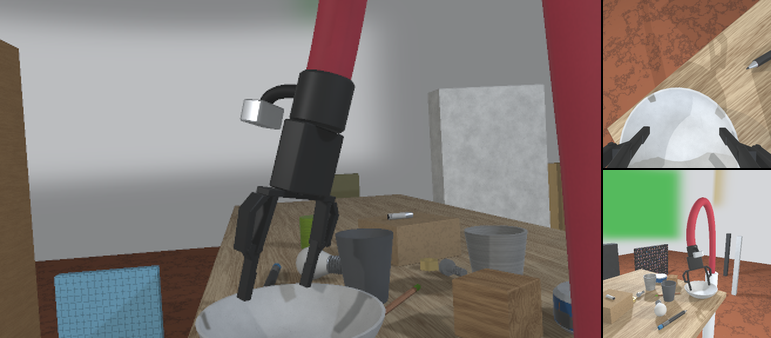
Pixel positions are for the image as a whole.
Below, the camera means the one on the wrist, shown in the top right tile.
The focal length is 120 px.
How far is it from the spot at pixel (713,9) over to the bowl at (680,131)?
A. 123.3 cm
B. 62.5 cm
A
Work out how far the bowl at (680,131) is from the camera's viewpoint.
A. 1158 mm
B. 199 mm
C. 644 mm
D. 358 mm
B
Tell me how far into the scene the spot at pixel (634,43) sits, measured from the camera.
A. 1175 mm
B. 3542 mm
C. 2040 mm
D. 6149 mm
A
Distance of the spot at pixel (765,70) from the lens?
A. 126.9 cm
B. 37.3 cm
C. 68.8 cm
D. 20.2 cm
D
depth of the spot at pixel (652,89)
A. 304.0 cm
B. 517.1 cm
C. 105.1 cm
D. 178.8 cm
C
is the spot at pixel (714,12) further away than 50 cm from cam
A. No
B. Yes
B
